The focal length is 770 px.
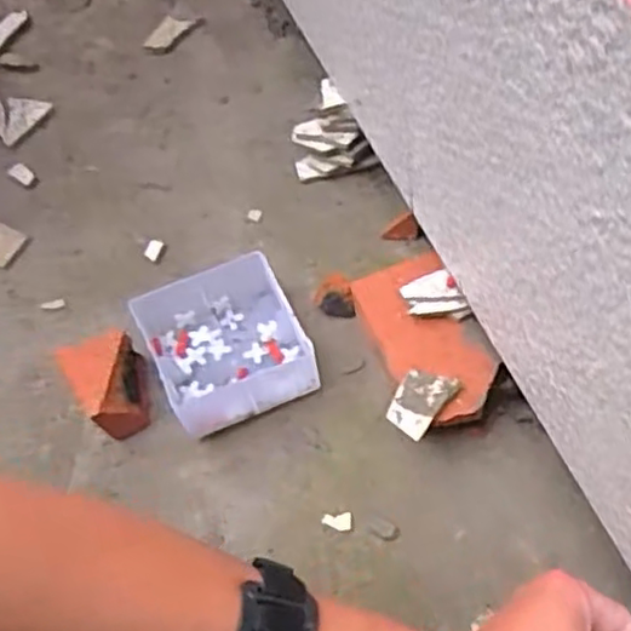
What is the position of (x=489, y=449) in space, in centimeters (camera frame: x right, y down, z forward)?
(13.2, 10.2, 56.0)

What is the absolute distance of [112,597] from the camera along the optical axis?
0.310 m

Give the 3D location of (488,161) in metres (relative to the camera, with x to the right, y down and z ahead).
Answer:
(0.090, -0.077, 0.399)

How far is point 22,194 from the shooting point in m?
0.741

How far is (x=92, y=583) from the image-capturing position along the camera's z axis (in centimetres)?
30.9

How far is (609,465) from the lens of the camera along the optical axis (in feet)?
1.301

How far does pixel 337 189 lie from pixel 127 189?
0.604ft

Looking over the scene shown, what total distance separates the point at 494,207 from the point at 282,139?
0.359 meters

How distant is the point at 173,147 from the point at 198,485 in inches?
12.69

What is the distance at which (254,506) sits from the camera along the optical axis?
1.846 feet

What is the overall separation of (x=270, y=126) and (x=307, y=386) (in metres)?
0.275

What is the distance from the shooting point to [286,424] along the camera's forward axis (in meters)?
0.593

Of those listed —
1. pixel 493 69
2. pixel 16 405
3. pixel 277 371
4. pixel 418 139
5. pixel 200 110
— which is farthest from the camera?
pixel 200 110

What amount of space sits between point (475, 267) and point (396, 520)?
0.191 metres

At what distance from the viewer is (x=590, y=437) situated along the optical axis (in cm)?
40.6

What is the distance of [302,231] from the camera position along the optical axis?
676 mm

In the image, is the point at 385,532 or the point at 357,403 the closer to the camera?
the point at 385,532

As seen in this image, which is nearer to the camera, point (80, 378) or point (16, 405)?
point (80, 378)

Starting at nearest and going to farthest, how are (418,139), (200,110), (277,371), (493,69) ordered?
(493,69), (418,139), (277,371), (200,110)

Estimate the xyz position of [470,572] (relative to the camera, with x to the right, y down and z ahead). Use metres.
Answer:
(0.109, 0.181, 0.511)

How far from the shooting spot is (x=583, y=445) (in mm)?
421

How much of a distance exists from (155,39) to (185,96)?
7.4 centimetres

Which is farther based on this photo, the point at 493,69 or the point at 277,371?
the point at 277,371
